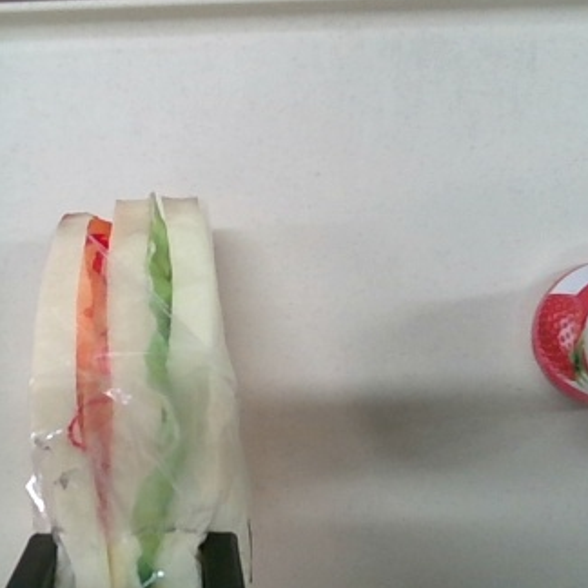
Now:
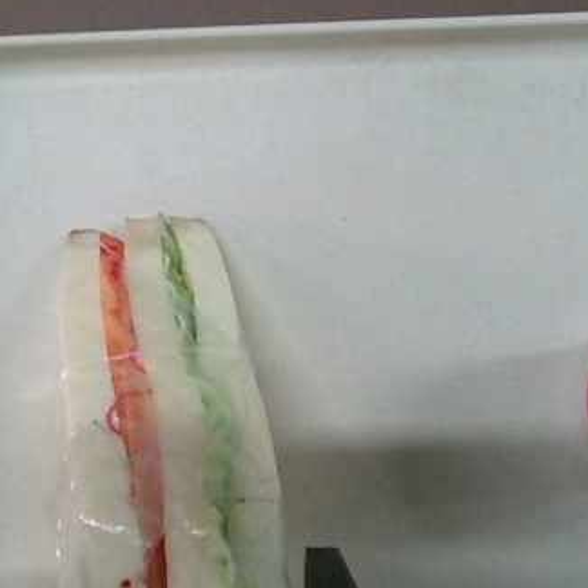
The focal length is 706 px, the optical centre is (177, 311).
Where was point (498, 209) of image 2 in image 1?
[455, 165]
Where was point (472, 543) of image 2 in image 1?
[429, 463]
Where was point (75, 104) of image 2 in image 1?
[67, 67]
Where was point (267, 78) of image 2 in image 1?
[246, 43]
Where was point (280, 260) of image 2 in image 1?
[258, 212]
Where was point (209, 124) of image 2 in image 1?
[193, 86]
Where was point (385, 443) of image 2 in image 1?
[353, 377]
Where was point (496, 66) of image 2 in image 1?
[455, 32]
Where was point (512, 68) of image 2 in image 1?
[470, 33]
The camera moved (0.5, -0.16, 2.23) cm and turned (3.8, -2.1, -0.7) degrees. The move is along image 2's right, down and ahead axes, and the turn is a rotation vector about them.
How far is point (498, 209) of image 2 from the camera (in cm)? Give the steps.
Match in image 1: (455, 165)
Lens distortion: small
Corrected for the turn = (455, 165) rotated by (-3.8, 2.1, 0.7) degrees = (483, 215)
Parallax in x = 483 - 498 = -15 px
Pixels from centre = 483 - 177 = 306 px
Depth = (focal length * move right - pixels from centre * move ahead) / parallax = (706 * 0.5 - 306 * 2.23) / (-15) = (353 - 682.38) / (-15) = -329.38 / (-15) = 22.0 cm
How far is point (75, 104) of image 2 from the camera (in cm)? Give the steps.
Match in image 1: (67, 67)
Lens distortion: small
Corrected for the turn = (67, 67) rotated by (-3.8, 2.1, 0.7) degrees = (98, 118)
Parallax in x = 98 - 75 = 23 px
Pixels from centre = 98 - 177 = -79 px
Depth = (focal length * move right - pixels from centre * move ahead) / parallax = (706 * 0.5 - (-79) * 2.23) / 23 = (353 - (-176.17)) / 23 = 529.17 / 23 = 23.0 cm
